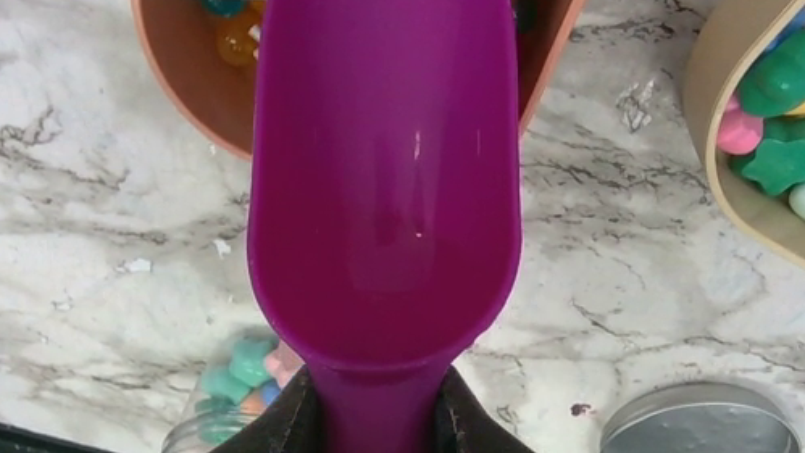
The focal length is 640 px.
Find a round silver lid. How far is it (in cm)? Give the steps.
Pixel: (692, 436)
Edges: (602, 436), (793, 433)
Size in pixels = sqrt((793 - 602)**2 + (436 - 433)**2) = 191 px
Physical size ~ 8.2 cm
Depth = focal length * physical size / size in pixels = 640 * 8.2 / 191 = 27.5 cm
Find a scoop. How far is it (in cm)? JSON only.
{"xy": [384, 228], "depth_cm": 14.7}
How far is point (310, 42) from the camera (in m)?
0.149
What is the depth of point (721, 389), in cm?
26.8
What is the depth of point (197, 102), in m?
0.171
